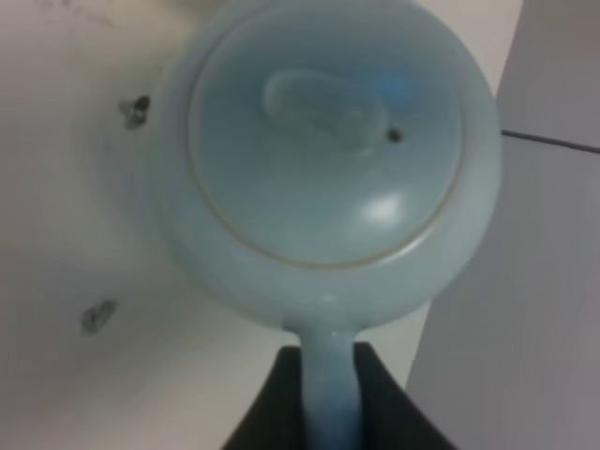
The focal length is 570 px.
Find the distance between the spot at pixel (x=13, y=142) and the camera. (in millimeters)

152mm

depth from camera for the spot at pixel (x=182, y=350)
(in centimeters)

21.4cm

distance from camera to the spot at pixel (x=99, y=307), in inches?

7.3in

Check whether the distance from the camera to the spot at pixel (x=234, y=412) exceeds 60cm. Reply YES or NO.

NO

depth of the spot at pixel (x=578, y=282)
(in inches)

16.2in

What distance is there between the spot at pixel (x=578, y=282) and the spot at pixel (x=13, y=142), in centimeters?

38.2cm

